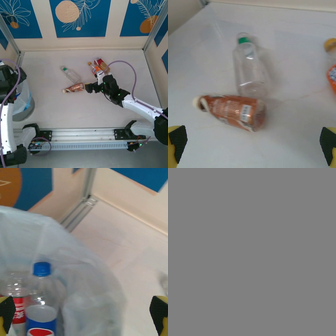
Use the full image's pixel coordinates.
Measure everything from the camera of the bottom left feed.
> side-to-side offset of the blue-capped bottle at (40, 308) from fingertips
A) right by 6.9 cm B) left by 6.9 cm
B) left by 6.9 cm
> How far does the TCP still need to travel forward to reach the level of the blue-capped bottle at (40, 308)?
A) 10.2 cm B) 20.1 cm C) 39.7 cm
A) 10.2 cm
